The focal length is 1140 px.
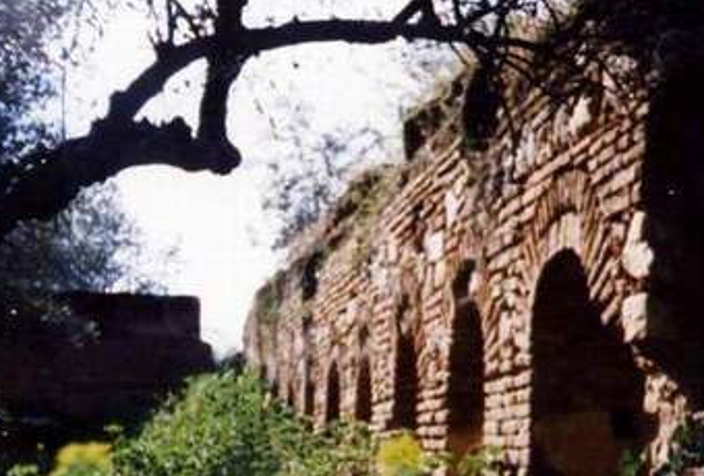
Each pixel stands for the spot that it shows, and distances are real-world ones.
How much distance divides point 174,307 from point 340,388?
3.89 metres

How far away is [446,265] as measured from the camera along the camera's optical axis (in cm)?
641

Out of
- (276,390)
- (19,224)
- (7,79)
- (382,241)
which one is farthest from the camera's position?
(276,390)

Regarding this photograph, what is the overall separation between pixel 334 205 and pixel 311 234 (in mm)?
1352

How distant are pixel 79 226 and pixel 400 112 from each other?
3.23 m

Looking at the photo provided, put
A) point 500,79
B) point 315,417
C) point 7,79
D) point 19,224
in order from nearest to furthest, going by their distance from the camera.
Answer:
point 7,79
point 19,224
point 500,79
point 315,417

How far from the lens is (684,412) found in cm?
402

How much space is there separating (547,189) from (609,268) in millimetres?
751

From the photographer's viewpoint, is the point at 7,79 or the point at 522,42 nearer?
the point at 7,79

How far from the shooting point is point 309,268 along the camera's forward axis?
1107cm

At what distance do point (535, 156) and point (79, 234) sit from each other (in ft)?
6.80

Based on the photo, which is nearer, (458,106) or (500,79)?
(500,79)

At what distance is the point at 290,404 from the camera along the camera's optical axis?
11716 millimetres

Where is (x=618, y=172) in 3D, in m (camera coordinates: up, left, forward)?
(0.24, -1.01, 4.34)

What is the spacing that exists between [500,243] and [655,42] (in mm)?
1808

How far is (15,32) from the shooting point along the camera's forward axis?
2.97 m

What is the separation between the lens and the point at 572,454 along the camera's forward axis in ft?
16.4

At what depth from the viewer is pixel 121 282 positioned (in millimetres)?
4856

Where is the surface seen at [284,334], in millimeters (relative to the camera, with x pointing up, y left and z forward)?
(-1063, 741, 12570)

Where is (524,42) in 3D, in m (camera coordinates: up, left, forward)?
(0.65, -0.58, 3.86)

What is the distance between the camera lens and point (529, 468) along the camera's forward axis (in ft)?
16.1

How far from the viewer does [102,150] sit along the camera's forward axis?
11.1 feet

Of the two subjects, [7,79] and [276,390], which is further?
[276,390]
